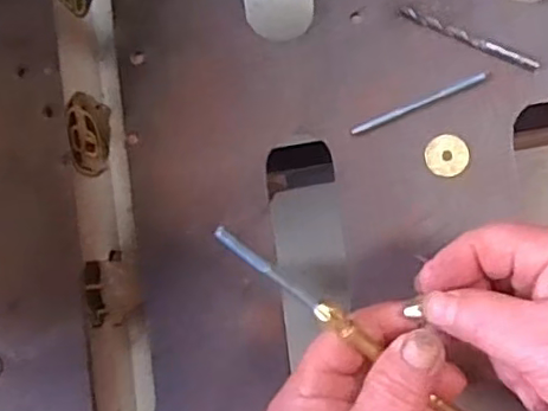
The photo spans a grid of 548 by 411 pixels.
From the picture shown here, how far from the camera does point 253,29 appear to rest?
43.2 cm

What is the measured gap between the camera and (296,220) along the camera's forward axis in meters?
0.416

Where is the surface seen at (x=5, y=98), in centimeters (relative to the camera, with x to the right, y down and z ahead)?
(-17.6, -7.0, 45.7)

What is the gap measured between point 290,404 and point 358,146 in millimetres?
170

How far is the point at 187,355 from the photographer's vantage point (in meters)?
0.428

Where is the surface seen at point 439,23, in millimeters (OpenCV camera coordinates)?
(98, -107, 407)

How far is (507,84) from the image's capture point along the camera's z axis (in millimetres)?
400

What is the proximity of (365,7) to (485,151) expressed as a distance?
0.367 ft

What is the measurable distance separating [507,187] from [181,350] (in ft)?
0.714

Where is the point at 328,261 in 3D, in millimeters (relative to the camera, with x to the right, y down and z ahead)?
(32, 33, 412)

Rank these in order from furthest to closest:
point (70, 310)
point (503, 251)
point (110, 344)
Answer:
point (110, 344) > point (70, 310) > point (503, 251)

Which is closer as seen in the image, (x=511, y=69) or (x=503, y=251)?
(x=503, y=251)

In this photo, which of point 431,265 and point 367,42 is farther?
point 367,42

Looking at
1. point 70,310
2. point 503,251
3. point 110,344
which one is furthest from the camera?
point 110,344

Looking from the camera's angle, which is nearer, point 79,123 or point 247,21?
point 247,21

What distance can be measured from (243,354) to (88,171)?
0.285 m

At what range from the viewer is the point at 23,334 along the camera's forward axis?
1.483 ft

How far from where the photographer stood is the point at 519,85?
1.312 ft

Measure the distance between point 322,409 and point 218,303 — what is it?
0.136 m

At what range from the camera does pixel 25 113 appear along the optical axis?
17.89 inches

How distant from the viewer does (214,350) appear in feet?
1.395

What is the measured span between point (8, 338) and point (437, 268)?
0.293 metres

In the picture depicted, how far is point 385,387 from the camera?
0.291 m
